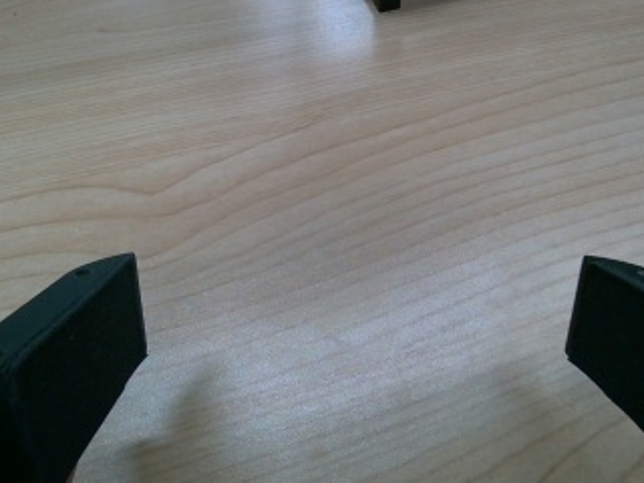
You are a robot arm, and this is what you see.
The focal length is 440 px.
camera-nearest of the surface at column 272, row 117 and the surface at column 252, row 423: the surface at column 252, row 423
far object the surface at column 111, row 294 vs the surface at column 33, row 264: the surface at column 33, row 264
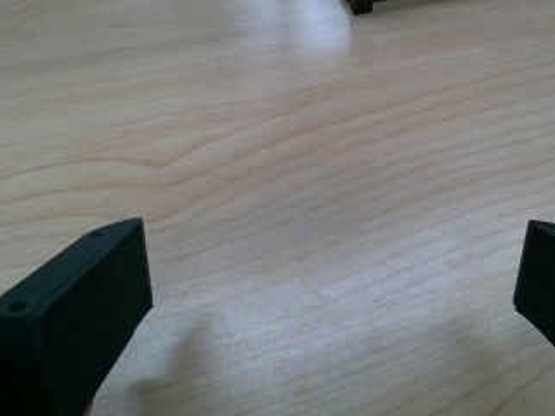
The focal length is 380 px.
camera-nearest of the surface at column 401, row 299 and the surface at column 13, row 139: the surface at column 401, row 299
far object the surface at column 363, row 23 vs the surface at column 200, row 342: the surface at column 363, row 23
